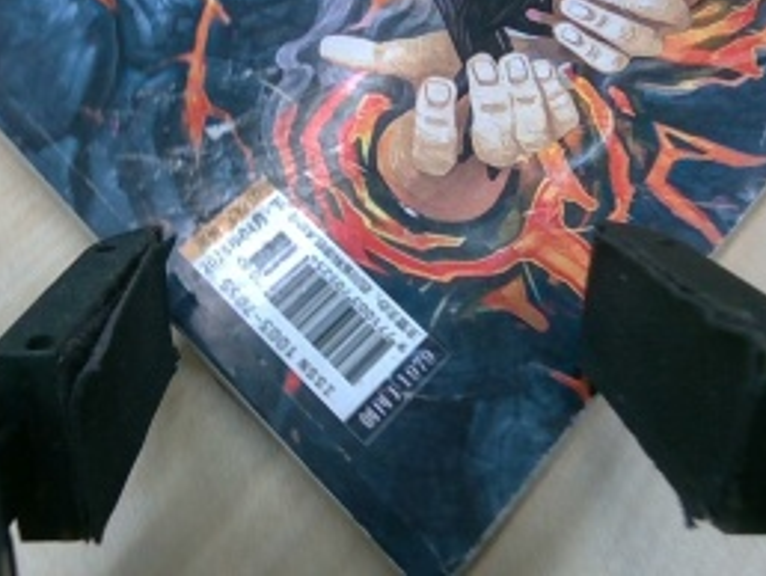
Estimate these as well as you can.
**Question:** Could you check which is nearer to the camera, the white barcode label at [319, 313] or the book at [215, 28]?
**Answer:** The white barcode label

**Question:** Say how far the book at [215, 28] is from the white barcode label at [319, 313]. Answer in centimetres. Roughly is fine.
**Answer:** 6 cm

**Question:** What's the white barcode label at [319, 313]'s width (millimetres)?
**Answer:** 17 mm

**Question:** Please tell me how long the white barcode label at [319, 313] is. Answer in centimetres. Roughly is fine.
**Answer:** 3 cm

